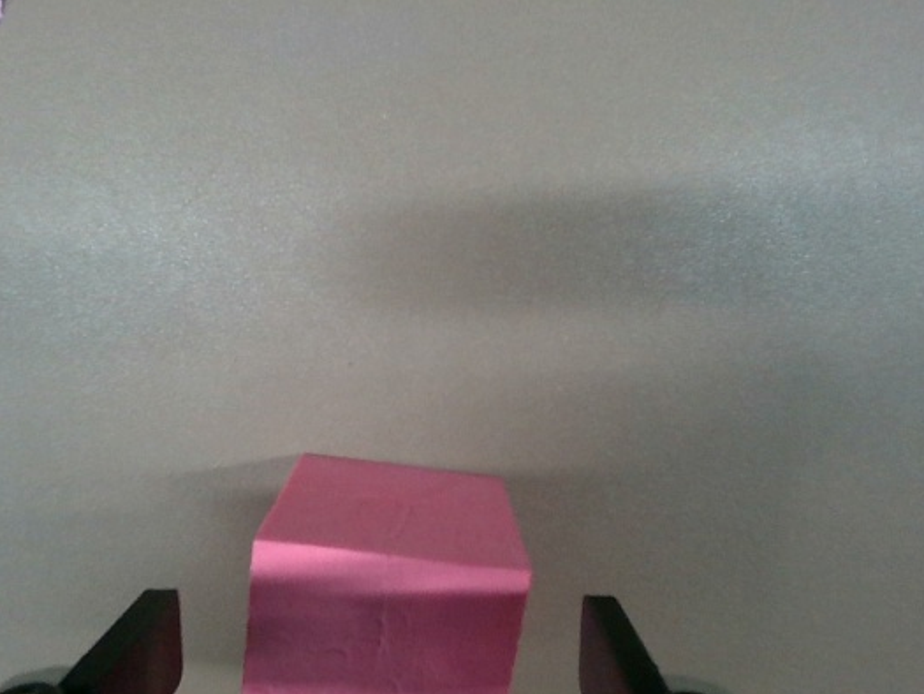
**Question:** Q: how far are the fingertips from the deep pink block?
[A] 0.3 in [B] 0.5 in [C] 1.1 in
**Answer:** C

